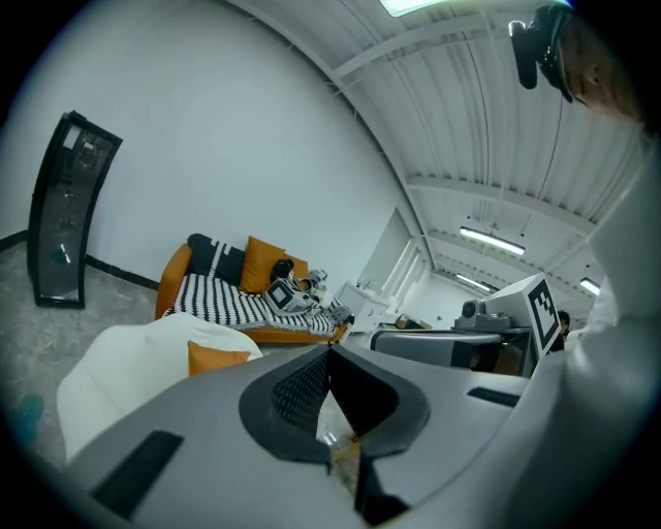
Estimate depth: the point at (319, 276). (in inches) The camera is separated from the point at (319, 276) by 72.5 inches.
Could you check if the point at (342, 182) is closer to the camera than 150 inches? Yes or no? Yes
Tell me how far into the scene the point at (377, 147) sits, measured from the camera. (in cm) From the lens, the point at (377, 147) is about 189.7 centimeters away.
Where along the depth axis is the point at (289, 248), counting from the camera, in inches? The z-distance from the camera to the point at (289, 248) is 66.7 inches.
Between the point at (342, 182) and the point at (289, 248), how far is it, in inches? As the crow flies, the point at (289, 248) to the point at (342, 182) is 41.0 inches.
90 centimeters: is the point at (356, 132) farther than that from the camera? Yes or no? Yes
